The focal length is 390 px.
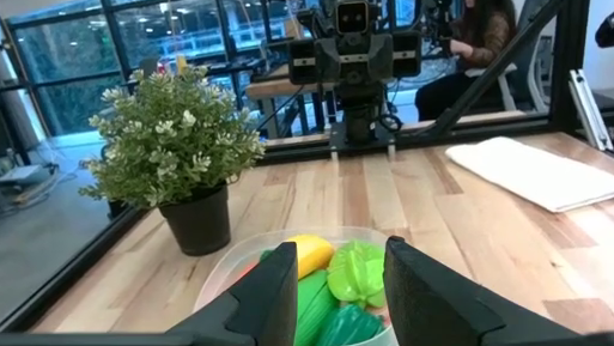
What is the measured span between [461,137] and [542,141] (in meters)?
0.135

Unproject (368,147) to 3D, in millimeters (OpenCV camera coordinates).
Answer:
(114, -46, 731)

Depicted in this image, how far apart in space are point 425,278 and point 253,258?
0.315m

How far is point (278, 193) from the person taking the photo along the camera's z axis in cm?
62.9

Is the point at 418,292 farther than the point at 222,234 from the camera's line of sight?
No

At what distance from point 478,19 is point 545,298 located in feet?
7.240

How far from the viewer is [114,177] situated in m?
0.393

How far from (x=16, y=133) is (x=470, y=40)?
438.1cm

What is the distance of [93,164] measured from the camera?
0.413m

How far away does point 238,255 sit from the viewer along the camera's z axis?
1.234ft

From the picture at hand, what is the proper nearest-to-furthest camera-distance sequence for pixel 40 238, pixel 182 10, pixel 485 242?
pixel 485 242, pixel 40 238, pixel 182 10

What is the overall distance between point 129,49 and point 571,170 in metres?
4.151

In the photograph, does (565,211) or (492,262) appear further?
(565,211)

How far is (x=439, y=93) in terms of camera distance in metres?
2.522

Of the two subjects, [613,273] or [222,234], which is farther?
[222,234]

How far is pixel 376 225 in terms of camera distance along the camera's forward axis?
0.486 metres

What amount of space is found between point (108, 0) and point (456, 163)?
413.8 centimetres

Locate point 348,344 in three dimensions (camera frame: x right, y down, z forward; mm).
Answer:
(28, 115, 256)

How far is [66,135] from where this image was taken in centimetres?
421.1

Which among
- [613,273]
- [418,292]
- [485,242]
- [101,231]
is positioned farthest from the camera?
[101,231]

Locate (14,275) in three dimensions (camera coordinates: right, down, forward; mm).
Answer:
(-1875, 660, 2409)

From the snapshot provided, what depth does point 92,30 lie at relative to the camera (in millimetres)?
3853

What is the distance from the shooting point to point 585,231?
407 millimetres
